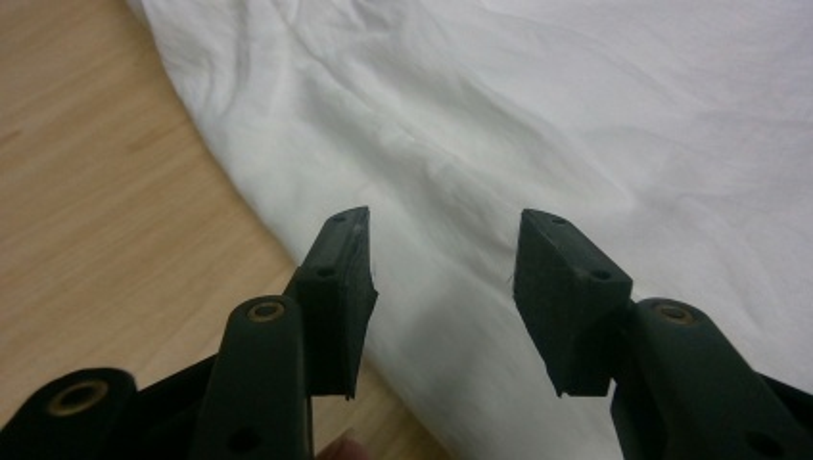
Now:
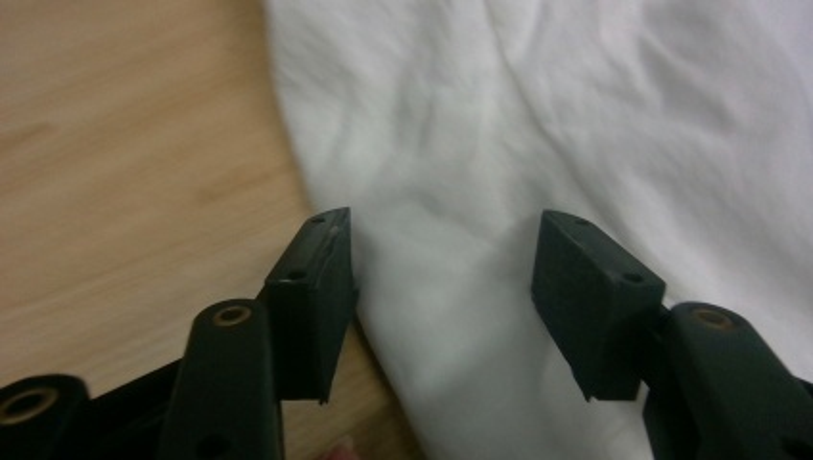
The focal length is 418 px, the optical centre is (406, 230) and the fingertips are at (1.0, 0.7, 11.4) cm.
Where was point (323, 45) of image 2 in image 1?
[188, 38]
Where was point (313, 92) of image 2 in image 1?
[188, 68]
